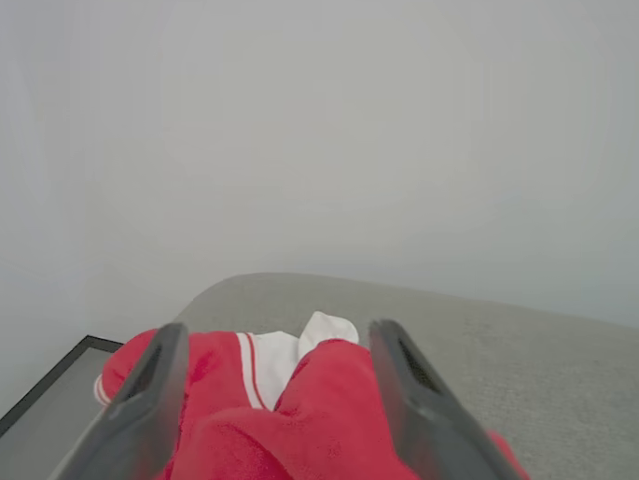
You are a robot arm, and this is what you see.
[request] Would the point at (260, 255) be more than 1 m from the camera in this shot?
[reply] no
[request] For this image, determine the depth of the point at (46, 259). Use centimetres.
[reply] about 71.2 cm
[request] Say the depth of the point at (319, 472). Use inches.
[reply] about 6.6 in
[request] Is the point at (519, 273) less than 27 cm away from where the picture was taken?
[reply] no
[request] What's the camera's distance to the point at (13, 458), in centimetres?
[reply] about 63.0 cm
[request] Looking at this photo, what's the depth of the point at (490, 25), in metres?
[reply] about 0.475 m
